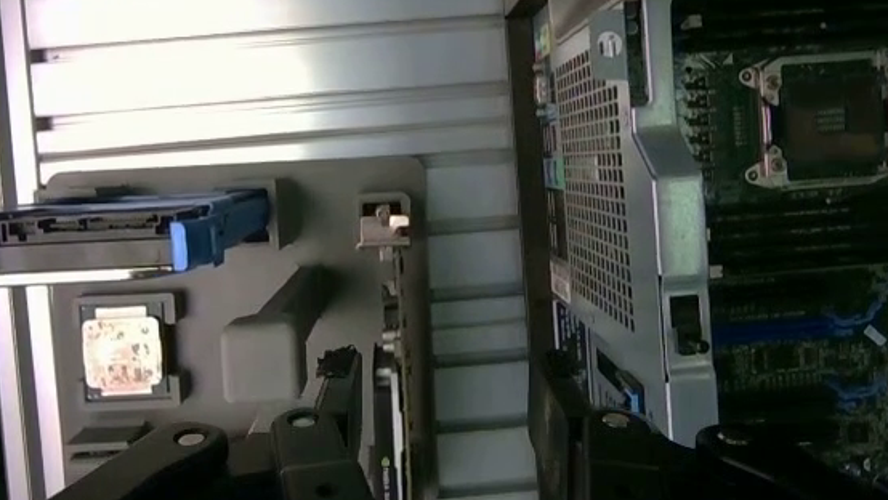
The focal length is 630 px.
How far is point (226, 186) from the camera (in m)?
0.356
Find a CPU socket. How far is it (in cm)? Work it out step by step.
Location: (829, 117)
Opposite edges: (823, 57), (829, 186)
Apparent span = √((829 - 823)² + (186 - 57)²) = 129 px
Actual span ≈ 7.4 cm
Depth = focal length × actual span / apparent span = 630 × 7.4 / 129 = 36.1 cm
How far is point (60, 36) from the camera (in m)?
0.368
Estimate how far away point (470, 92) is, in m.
0.371
